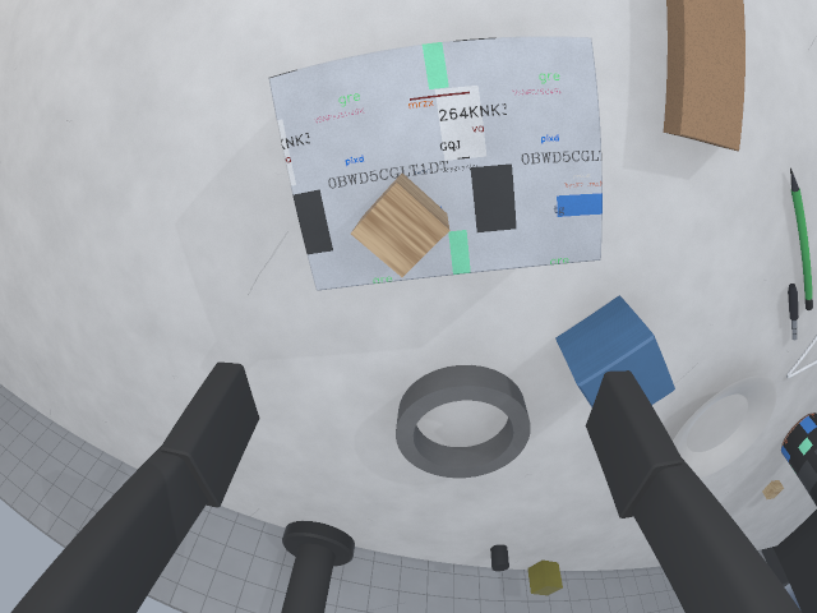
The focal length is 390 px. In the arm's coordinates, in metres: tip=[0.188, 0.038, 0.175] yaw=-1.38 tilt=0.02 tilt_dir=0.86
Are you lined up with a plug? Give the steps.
Plug: at (793, 309)
Spot straight below the gripper: (428, 267)
Error right in the image ≈ 0.335 m
Error up in the image ≈ -0.039 m
Image right, in the arm's axes = (cos(yaw), sin(yaw)) = (cos(-1.38), sin(-1.38)) = (0.190, -0.982)
Image up, in the arm's axes = (-sin(yaw), cos(yaw)) = (0.982, 0.190)
Move = error right × image right + error up × image up = 0.335 × (0.190, -0.982) + (-0.039) × (0.982, 0.190) = (0.025, -0.336) m
Goal = tip + move = (0.188, 0.038) + (0.025, -0.336) = (0.213, -0.298) m
Distance to move = √(0.025² + (-0.336)²) = 0.337 m
Lined up (within 0.02 m)? 0.337 ≥ 0.02, so no
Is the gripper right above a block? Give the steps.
Block: at (402, 225)
Spot straight below the gripper: (428, 267)
Error right in the image ≈ -0.010 m
Error up in the image ≈ 0.027 m
Image right, in the arm's axes = (cos(yaw), sin(yaw)) = (cos(-1.38), sin(-1.38)) = (0.190, -0.982)
Image up, in the arm's axes = (-sin(yaw), cos(yaw)) = (0.982, 0.190)
Move = error right × image right + error up × image up = -0.010 × (0.190, -0.982) + 0.027 × (0.982, 0.190) = (0.025, 0.015) m
Goal = tip + move = (0.188, 0.038) + (0.025, 0.015) = (0.213, 0.053) m
Distance to move = √(0.025² + 0.015²) = 0.029 m
Lined up (within 0.02 m)? 0.029 ≥ 0.02, so no
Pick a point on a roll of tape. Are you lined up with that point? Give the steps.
Roll of tape: at (462, 388)
Spot straight below the gripper: (428, 267)
Error right in the image ≈ 0.025 m
Error up in the image ≈ -0.101 m
Image right, in the arm's axes = (cos(yaw), sin(yaw)) = (cos(-1.38), sin(-1.38)) = (0.190, -0.982)
Image up, in the arm's axes = (-sin(yaw), cos(yaw)) = (0.982, 0.190)
Move = error right × image right + error up × image up = 0.025 × (0.190, -0.982) + (-0.101) × (0.982, 0.190) = (-0.094, -0.044) m
Goal = tip + move = (0.188, 0.038) + (-0.094, -0.044) = (0.094, -0.006) m
Distance to move = √((-0.094)² + (-0.044)²) = 0.104 m
Lined up (within 0.02 m)? 0.104 ≥ 0.02, so no
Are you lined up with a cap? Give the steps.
Cap: at (499, 557)
Spot straight below the gripper: (428, 267)
Error right in the image ≈ 0.097 m
Error up in the image ≈ -0.373 m
Image right, in the arm's axes = (cos(yaw), sin(yaw)) = (cos(-1.38), sin(-1.38)) = (0.190, -0.982)
Image up, in the arm's axes = (-sin(yaw), cos(yaw)) = (0.982, 0.190)
Move = error right × image right + error up × image up = 0.097 × (0.190, -0.982) + (-0.373) × (0.982, 0.190) = (-0.348, -0.166) m
Goal = tip + move = (0.188, 0.038) + (-0.348, -0.166) = (-0.160, -0.128) m
Distance to move = √((-0.348)² + (-0.166)²) = 0.386 m
Lined up (within 0.02 m)? 0.386 ≥ 0.02, so no
